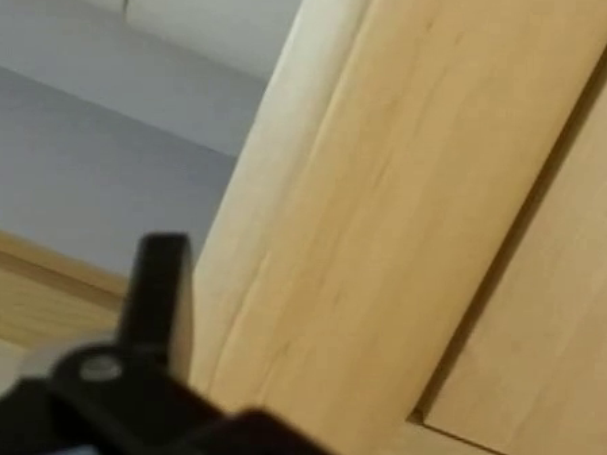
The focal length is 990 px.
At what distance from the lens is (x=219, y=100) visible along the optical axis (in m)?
1.314

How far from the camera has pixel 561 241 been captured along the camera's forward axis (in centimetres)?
61.0

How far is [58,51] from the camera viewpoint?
1310 mm

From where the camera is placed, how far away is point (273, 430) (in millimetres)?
98

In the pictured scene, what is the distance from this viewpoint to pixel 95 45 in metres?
1.299

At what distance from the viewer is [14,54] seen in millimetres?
1320

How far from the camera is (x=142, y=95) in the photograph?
1.324m

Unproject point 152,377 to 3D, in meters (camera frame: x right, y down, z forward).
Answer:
(-0.017, 0.017, 0.115)

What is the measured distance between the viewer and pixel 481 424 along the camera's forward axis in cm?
67.4

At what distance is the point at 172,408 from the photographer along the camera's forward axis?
0.357 ft
